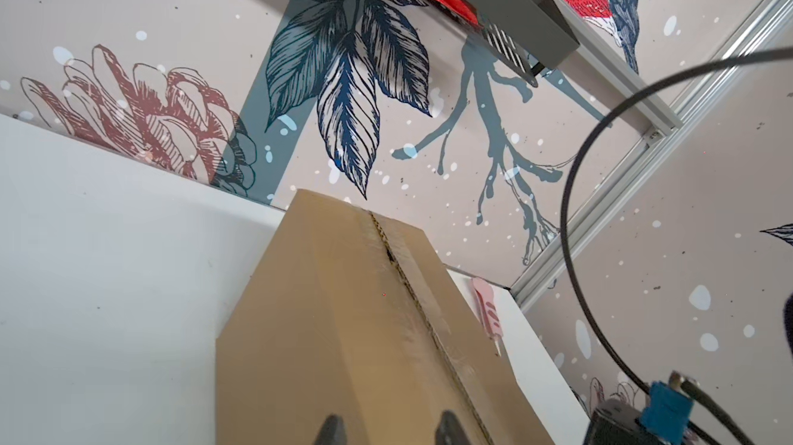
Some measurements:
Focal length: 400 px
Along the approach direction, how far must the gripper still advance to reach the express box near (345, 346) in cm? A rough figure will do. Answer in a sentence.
The approach depth from the fingertips to the express box near (345, 346) is about 10 cm.
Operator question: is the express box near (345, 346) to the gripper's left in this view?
Yes.
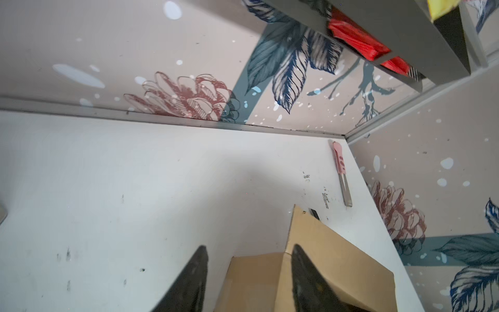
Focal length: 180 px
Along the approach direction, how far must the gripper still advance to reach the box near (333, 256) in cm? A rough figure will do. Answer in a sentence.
The approach depth from the fingertips to the box near (333, 256) is about 10 cm.
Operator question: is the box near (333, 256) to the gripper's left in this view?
No.
